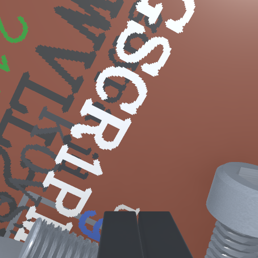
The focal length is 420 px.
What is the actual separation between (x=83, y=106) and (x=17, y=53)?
25mm

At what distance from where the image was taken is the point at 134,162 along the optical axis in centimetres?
13.6

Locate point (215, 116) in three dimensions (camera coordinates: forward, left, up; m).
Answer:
(0.133, -0.027, 0.004)

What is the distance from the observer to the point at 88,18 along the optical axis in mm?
121

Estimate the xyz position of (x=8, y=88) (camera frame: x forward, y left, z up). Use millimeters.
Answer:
(126, 37, 12)

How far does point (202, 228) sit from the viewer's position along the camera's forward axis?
145 mm

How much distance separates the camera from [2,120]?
130 millimetres

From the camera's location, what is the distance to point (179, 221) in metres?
0.144

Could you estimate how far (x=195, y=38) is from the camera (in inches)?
4.90

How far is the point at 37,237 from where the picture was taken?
0.412ft

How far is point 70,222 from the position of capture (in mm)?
142

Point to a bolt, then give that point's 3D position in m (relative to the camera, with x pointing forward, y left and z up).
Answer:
[247,212], at (0.117, -0.033, -0.023)

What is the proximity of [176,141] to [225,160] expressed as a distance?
18 millimetres
